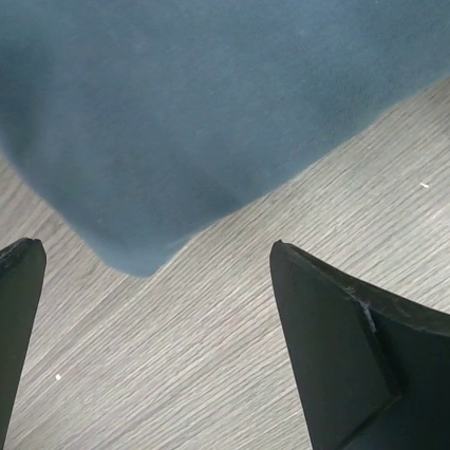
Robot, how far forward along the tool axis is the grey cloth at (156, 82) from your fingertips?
About 36 millimeters.
